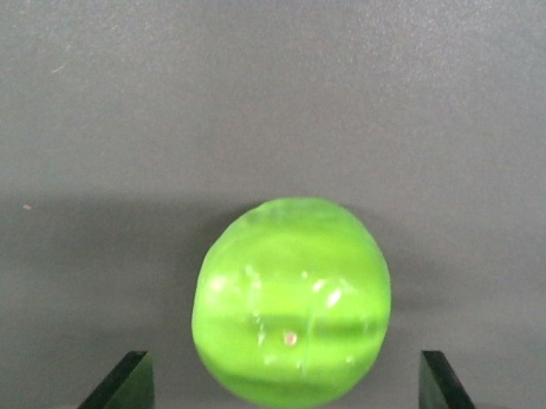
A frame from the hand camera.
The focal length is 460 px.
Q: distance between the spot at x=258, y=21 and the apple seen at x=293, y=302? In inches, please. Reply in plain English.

A straight line from the spot at x=258, y=21 to the apple seen at x=293, y=302 would be 4.9 in long.

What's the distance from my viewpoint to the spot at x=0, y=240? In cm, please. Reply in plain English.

From the viewpoint of this photo, the spot at x=0, y=240 is 22.2 cm away.

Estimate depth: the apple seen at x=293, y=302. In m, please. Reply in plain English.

The estimated depth of the apple seen at x=293, y=302 from the camera is 0.146 m.

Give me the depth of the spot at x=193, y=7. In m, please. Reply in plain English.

The spot at x=193, y=7 is at a depth of 0.200 m.

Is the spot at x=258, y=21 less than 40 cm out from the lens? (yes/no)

yes

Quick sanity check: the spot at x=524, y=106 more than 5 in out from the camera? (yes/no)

yes

